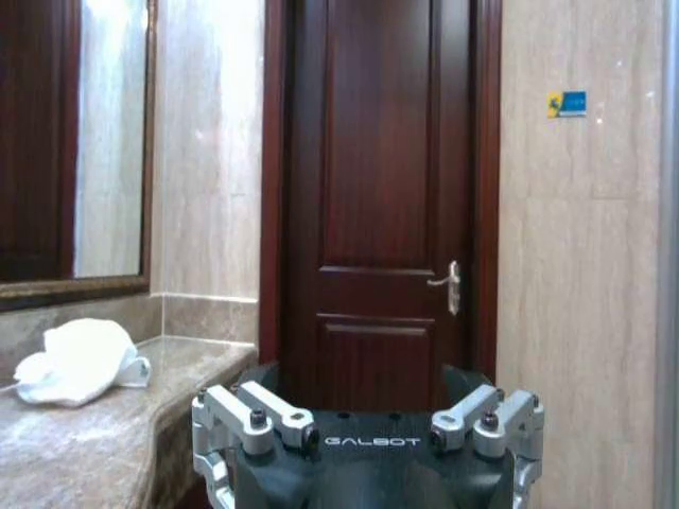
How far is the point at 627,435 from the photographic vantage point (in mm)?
1147

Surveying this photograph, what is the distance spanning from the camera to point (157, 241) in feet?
4.218

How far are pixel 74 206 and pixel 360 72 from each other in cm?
118.0

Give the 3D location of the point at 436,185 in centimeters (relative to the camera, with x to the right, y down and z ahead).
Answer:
(35.7, -21.0, 130.0)

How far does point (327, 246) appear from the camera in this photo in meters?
1.350

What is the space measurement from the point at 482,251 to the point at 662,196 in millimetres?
605

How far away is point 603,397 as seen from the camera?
45.33 inches

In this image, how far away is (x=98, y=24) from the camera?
1343mm

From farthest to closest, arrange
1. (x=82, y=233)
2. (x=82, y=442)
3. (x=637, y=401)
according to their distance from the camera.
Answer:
(x=82, y=233) > (x=637, y=401) > (x=82, y=442)

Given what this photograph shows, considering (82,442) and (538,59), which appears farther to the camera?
(538,59)

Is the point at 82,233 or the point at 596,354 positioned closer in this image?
the point at 596,354

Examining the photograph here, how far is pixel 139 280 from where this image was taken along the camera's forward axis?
1159 millimetres

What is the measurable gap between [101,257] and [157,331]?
12.93 inches

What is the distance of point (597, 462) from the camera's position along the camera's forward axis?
1.154 metres

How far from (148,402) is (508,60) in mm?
1326

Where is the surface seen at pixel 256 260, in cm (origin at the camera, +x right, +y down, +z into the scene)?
(-31.8, 0.4, 127.7)

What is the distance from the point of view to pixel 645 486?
113.9 centimetres

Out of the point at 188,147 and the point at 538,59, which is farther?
the point at 188,147

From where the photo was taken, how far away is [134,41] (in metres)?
1.338

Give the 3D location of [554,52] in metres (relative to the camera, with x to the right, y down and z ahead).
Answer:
(0.729, -0.532, 1.170)

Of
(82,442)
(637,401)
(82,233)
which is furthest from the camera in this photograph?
(82,233)

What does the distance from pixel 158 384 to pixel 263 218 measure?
0.554 m

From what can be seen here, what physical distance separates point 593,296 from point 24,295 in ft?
5.321
